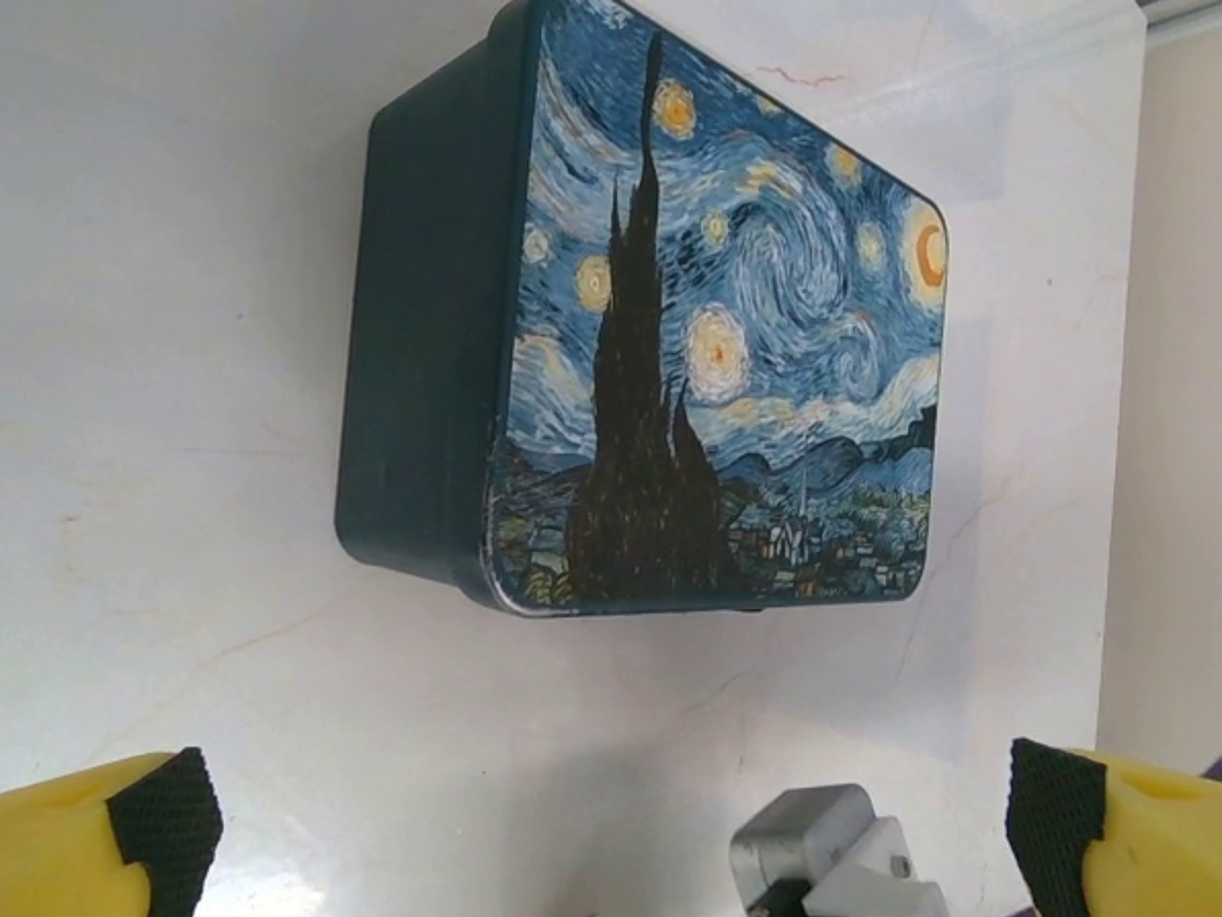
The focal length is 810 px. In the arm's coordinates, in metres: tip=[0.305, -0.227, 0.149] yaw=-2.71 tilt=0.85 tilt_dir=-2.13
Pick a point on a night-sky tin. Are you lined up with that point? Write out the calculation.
Night-sky tin: pixel (716, 349)
Going straight down, the gripper lands at: (222, 634)
Error right in the picture ~ 0.088 m
Error up in the picture ~ 0.066 m
Picture right, in the arm's axes = (cos(yaw), sin(yaw)) = (cos(-2.71), sin(-2.71)) = (-0.908, -0.418)
Picture up, in the arm's axes = (-sin(yaw), cos(yaw)) = (0.418, -0.908)
Move = error right * picture right + error up * picture up = 0.088 * (-0.908, -0.418) + 0.066 * (0.418, -0.908) = (-0.052, -0.097) m
Target = tip + move = (0.305, -0.227) + (-0.052, -0.097) = (0.253, -0.324) m
Distance to move = sqrt((-0.052)**2 + (-0.097)**2) = 0.110 m
Lined up (within 0.02 m)? 0.110 >= 0.02, so no
